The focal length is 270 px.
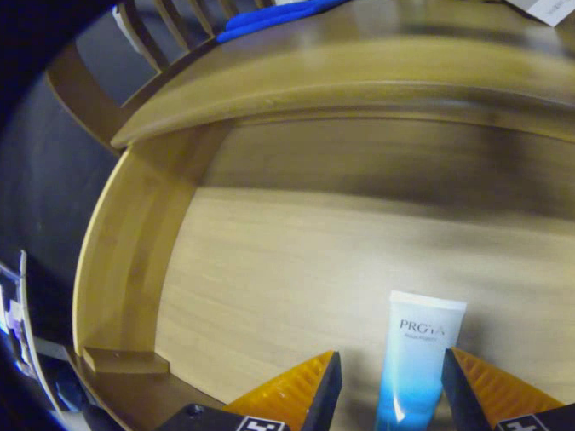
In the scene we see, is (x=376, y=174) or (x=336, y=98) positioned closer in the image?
(x=336, y=98)

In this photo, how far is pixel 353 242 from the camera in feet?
0.62

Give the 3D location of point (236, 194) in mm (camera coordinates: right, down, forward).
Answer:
(-51, -24, 266)

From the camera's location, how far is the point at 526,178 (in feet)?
0.48

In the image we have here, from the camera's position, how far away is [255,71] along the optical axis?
0.15 metres

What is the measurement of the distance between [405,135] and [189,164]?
0.23 m

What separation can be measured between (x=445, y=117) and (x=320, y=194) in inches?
5.23

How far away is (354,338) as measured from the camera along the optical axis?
15.8 centimetres

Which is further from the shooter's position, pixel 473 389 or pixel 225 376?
pixel 225 376

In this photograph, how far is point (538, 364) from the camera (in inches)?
3.48

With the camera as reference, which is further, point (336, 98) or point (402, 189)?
point (402, 189)

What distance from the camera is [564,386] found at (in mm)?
68

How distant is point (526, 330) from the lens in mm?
104

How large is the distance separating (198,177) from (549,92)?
320mm

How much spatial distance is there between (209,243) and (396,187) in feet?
0.57

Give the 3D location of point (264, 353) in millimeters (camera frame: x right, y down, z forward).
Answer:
(-26, 114, 181)

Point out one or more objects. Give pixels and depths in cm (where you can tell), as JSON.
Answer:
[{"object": "white-to-blue tube", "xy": [414, 370]}, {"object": "countertop", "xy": [437, 64], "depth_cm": 8.7}, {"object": "blue cloth", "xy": [284, 13]}, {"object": "drawer", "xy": [122, 277]}]

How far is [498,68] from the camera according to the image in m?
0.07
